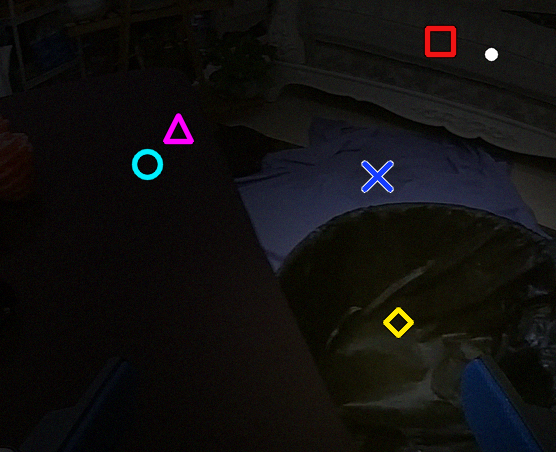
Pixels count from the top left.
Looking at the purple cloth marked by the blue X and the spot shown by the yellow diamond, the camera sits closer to the spot shown by the yellow diamond.
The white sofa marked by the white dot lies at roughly 131.8cm from the camera.
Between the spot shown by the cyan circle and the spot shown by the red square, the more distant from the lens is the spot shown by the red square.
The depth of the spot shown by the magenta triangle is 34.4cm.
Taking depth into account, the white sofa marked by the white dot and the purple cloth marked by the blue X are 55.3cm apart.
